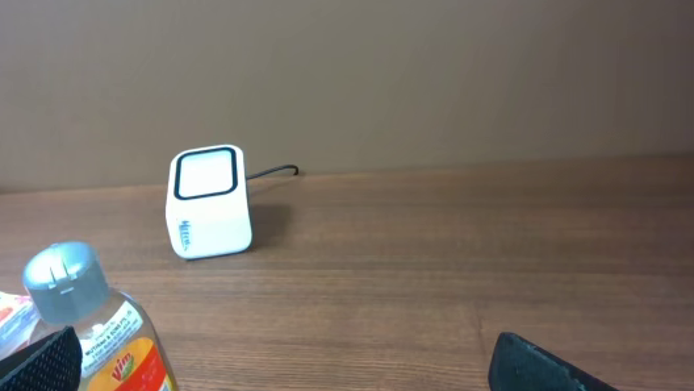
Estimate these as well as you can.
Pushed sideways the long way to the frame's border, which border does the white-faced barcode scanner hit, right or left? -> right
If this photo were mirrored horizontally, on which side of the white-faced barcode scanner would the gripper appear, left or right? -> left
